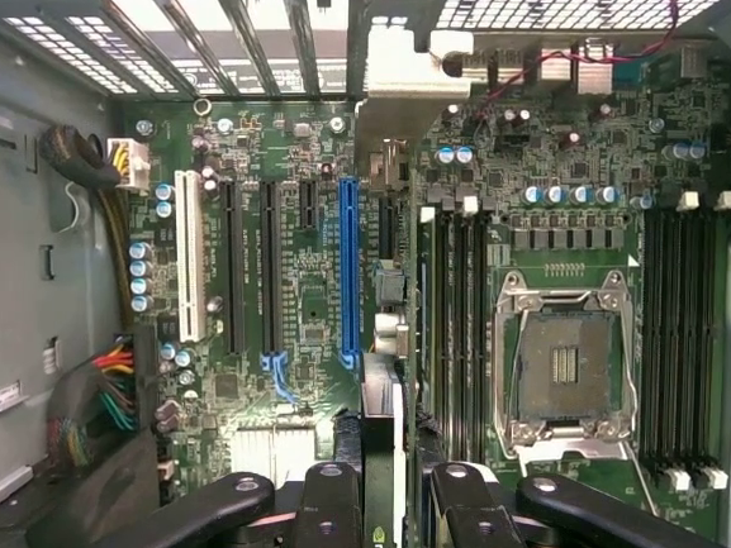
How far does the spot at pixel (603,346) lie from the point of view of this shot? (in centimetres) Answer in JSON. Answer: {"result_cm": 27.0}
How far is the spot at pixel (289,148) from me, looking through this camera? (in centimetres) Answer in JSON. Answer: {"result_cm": 26.0}
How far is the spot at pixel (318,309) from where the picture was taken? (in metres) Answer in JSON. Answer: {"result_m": 0.265}
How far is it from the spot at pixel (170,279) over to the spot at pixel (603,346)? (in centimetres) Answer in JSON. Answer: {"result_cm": 23.4}
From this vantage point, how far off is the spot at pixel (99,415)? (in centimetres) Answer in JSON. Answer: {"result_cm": 21.5}
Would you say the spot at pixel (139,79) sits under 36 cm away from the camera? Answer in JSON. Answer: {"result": true}
